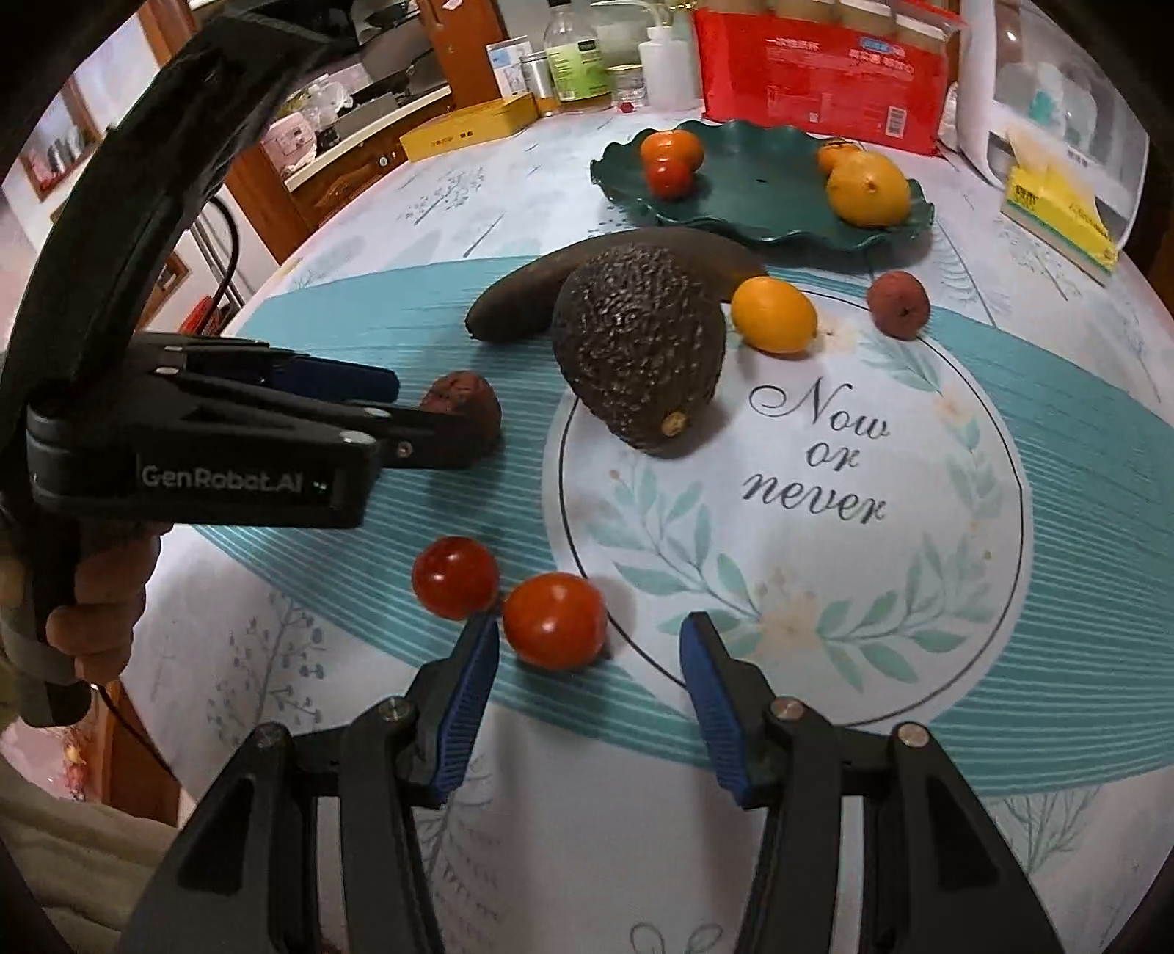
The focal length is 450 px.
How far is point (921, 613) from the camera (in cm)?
11.4
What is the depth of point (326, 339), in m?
0.256
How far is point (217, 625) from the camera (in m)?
0.165
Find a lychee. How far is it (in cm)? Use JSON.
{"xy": [898, 304], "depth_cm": 14.9}
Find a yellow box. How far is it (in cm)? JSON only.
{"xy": [469, 128], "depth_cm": 43.0}
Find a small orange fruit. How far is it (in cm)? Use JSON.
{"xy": [776, 317], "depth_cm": 15.3}
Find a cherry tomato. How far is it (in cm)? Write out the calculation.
Pixel: (557, 619)
Endpoints: (552, 572), (557, 671)
Apparent span = √((557 - 552)² + (671 - 572)²) = 99 px
Actual span ≈ 2.7 cm
Depth = focal length · actual span / apparent span = 450 · 2.7 / 99 = 12.3 cm
